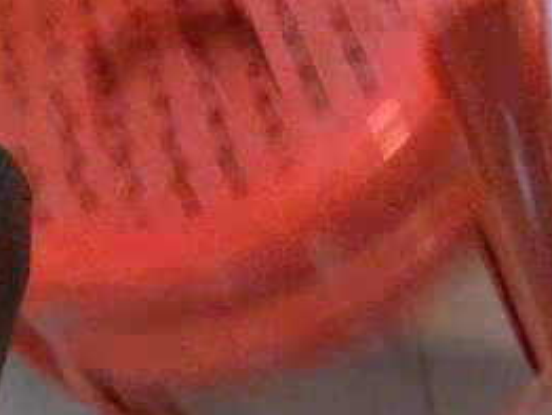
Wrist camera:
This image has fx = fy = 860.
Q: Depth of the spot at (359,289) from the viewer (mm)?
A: 333
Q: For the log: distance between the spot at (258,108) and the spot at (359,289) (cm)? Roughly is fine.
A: 8
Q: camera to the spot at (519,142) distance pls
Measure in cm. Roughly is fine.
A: 36
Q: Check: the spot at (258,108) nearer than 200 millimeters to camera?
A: No
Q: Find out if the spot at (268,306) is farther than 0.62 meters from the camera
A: No
